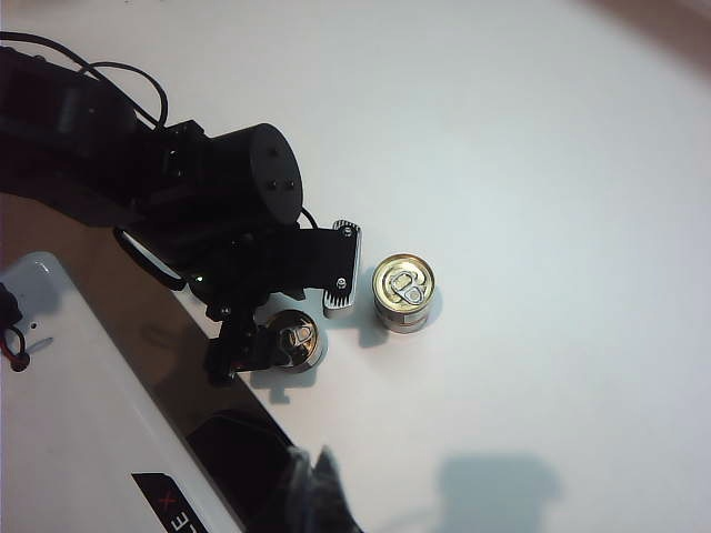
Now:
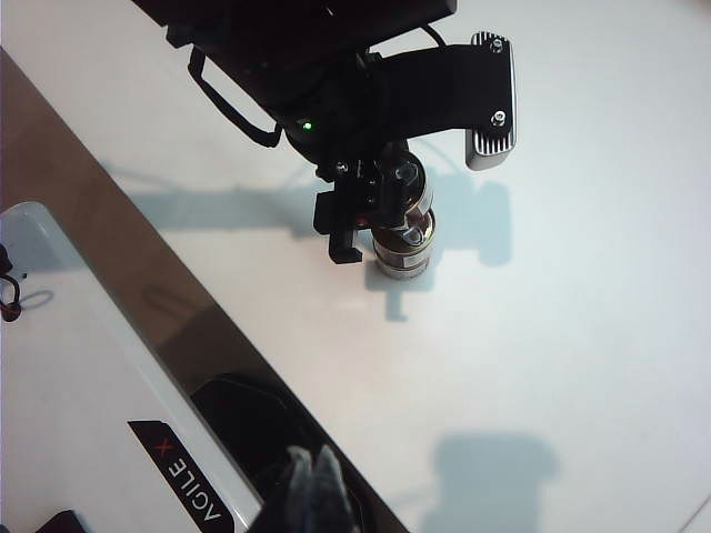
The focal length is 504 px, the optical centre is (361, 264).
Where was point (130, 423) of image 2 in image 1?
[134, 475]
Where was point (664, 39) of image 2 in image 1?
[652, 102]
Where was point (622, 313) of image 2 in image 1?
[615, 370]
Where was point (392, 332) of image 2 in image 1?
[392, 386]
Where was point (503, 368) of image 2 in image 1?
[500, 423]
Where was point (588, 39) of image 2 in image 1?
[578, 102]
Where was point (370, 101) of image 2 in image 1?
moved
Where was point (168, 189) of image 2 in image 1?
hidden
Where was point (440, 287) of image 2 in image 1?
[438, 341]
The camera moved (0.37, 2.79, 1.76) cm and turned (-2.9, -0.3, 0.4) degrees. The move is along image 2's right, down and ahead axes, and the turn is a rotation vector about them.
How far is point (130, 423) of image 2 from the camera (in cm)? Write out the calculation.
Match in image 1: (134, 475)
Lens distortion: small
Corrected for the turn = (134, 475) rotated by (2.9, 0.3, -0.4) degrees = (143, 447)
Shift in y = 447 - 423 = 24 px
Pixels from centre = 447 - 264 = 183 px
Depth = (focal length * move down - pixels from centre * move ahead) / shift = (504 * 2.79 - 183 * 1.76) / 24 = (1406.16 - 322.08) / 24 = 1084.08 / 24 = 45.2 cm
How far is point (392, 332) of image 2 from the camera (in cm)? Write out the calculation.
Match in image 1: (392, 386)
Lens distortion: small
Corrected for the turn = (392, 386) rotated by (2.9, 0.3, -0.4) degrees = (395, 359)
Shift in y = 359 - 332 = 27 px
Pixels from centre = 359 - 264 = 95 px
Depth = (focal length * move down - pixels from centre * move ahead) / shift = (504 * 2.79 - 95 * 1.76) / 27 = (1406.16 - 167.2) / 27 = 1238.96 / 27 = 45.9 cm
